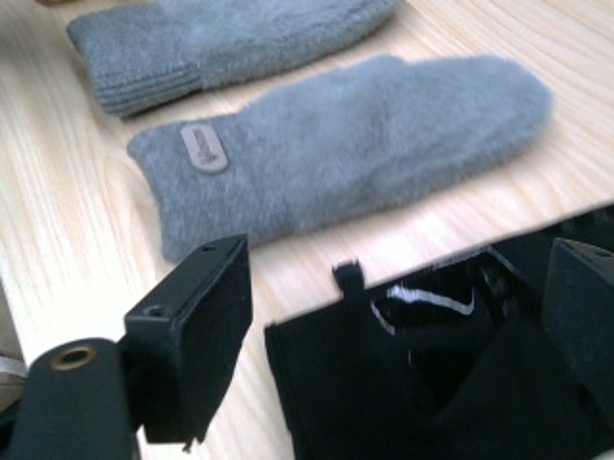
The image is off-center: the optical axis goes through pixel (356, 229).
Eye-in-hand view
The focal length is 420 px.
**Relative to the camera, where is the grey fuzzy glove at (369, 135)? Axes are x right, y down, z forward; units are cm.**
(0.7, -4.8, 21.1)

